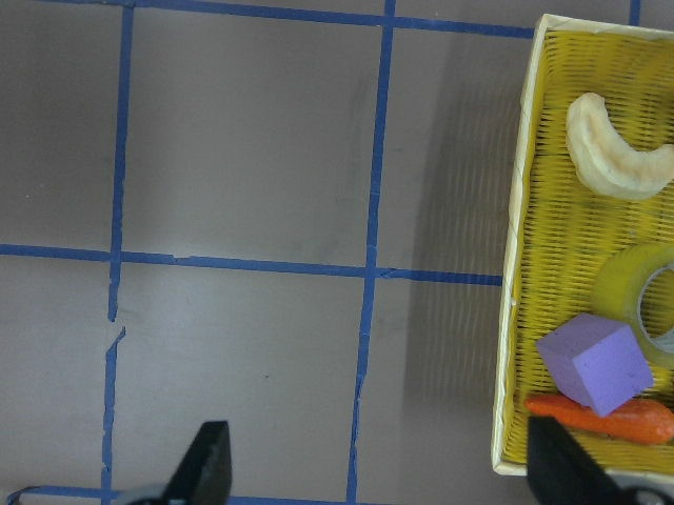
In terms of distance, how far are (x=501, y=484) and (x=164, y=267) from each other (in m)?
0.402

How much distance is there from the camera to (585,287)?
479 mm

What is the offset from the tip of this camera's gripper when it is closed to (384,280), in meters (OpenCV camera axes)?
(0.030, -0.029, 0.318)

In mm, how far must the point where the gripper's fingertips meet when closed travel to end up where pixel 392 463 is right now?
368

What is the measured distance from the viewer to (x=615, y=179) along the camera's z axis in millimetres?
423

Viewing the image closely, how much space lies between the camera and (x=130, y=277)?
18.54 inches

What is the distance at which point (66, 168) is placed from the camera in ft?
1.512

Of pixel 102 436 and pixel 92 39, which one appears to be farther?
pixel 102 436

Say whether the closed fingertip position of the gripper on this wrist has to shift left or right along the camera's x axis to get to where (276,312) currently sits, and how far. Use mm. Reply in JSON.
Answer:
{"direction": "left", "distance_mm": 76}

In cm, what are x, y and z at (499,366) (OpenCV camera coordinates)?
(13.2, 9.9, 41.2)

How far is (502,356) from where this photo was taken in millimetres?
410

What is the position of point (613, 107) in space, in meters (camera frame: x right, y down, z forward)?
(0.259, -0.136, 0.466)

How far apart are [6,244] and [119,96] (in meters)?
0.180

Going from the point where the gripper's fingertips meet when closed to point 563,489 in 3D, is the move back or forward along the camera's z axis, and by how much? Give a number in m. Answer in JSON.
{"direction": "back", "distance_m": 0.038}

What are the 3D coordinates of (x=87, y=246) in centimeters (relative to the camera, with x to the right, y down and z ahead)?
(-24.6, -0.2, 46.8)

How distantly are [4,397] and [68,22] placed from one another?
1.206 feet

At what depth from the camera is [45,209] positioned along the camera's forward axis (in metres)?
0.464

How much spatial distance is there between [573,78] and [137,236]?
0.440m

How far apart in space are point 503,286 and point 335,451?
0.237m

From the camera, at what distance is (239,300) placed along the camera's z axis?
1.559 ft

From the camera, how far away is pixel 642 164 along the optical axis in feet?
1.430

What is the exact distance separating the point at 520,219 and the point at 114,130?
0.379 meters

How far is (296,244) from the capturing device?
1.550ft
